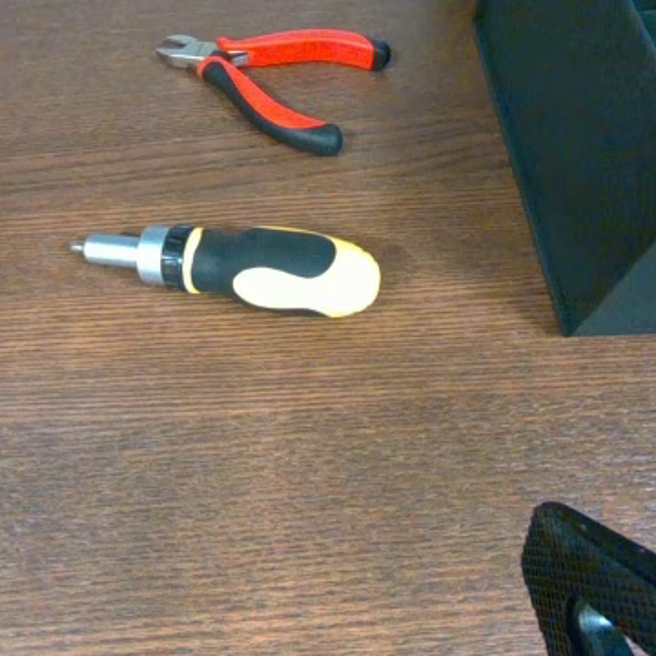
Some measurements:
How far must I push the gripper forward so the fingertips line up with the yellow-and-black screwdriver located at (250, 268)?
11.8 centimeters

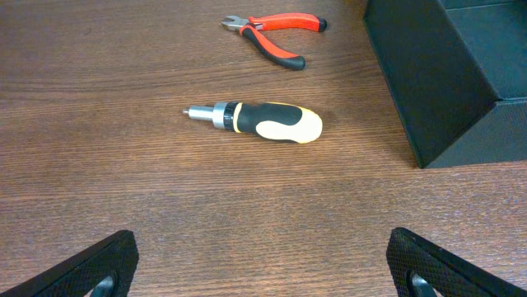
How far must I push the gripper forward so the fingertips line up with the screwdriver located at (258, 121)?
12.0 centimeters

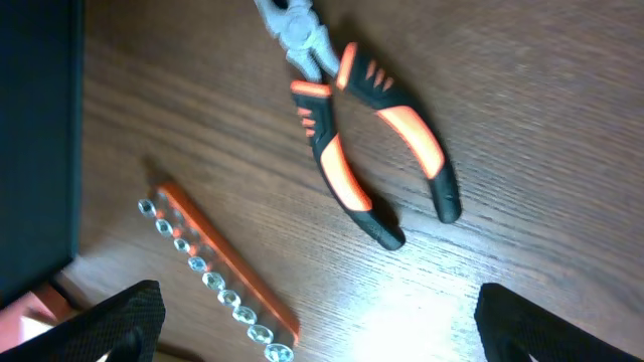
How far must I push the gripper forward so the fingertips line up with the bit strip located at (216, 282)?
6.3 centimeters

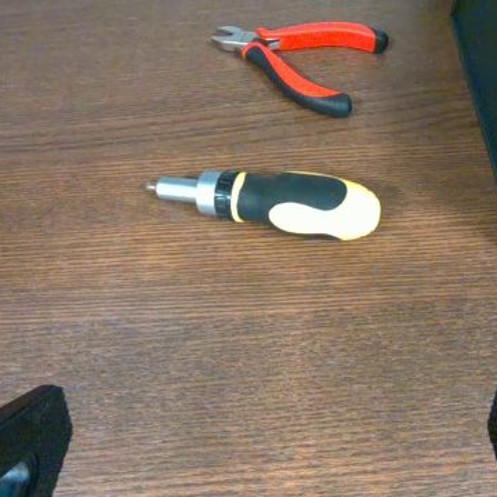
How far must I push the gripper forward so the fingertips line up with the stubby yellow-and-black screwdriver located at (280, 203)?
11.8 centimeters

